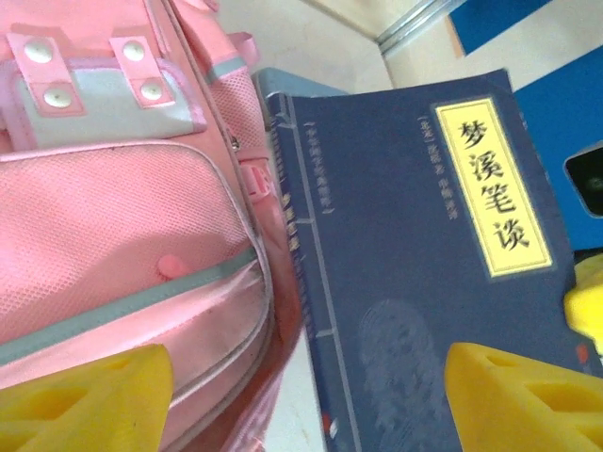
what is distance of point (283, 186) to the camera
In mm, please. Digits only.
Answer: 171
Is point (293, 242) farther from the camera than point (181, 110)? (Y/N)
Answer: N.
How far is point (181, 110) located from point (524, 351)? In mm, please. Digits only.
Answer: 256
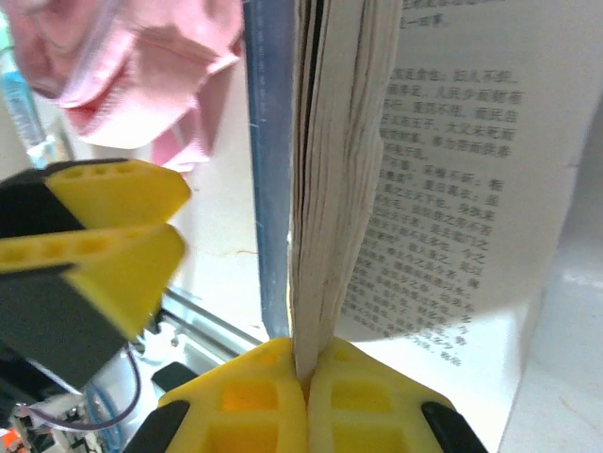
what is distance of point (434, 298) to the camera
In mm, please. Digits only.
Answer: 180
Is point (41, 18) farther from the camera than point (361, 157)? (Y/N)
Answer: Y.
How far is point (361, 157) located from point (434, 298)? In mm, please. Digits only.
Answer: 128
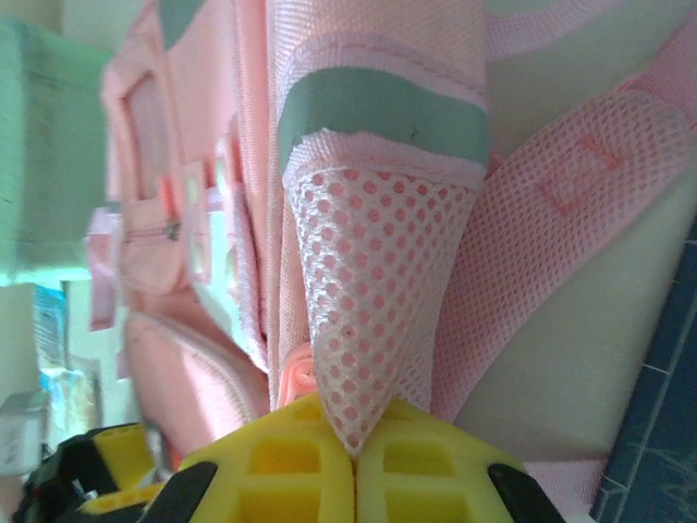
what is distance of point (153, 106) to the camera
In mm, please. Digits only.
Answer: 301
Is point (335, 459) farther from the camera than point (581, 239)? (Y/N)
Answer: N.
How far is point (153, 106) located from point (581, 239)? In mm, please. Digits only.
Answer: 284
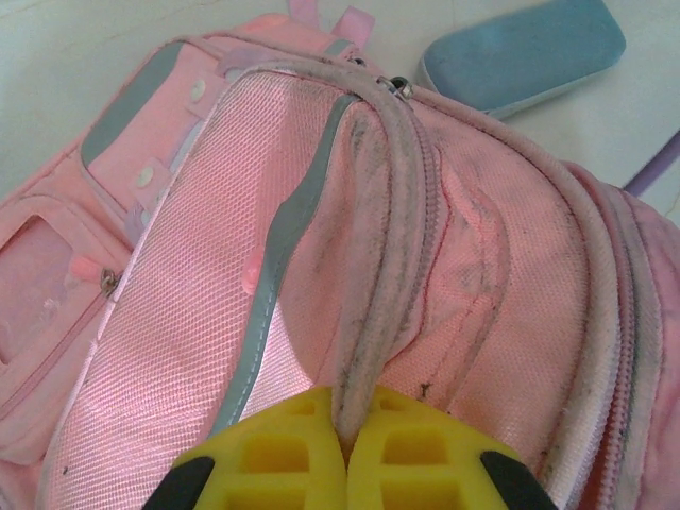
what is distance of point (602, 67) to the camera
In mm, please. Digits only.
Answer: 351
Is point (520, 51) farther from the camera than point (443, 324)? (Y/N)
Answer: Y.
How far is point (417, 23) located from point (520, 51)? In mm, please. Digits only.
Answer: 106
